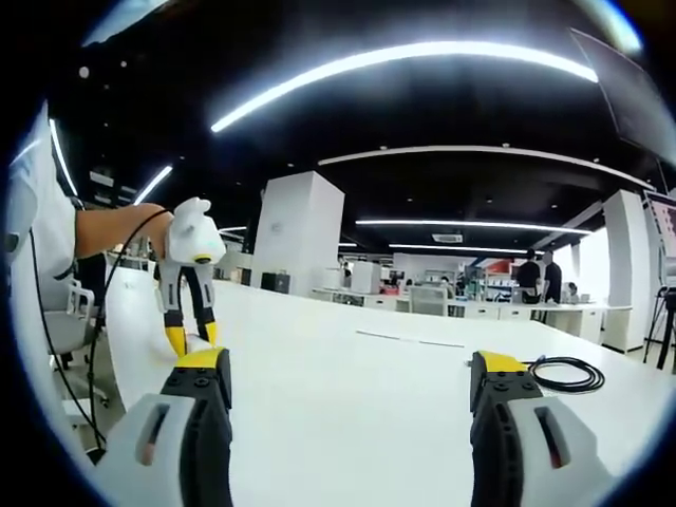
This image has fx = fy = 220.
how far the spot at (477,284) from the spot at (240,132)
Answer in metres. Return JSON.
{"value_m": 6.244}
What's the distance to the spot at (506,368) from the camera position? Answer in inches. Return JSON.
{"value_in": 3.1}
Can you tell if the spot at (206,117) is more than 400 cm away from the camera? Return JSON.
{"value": false}
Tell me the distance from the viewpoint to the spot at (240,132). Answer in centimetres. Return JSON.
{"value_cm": 265.1}
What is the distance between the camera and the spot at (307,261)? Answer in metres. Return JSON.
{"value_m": 3.412}
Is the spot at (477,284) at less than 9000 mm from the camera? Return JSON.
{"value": true}
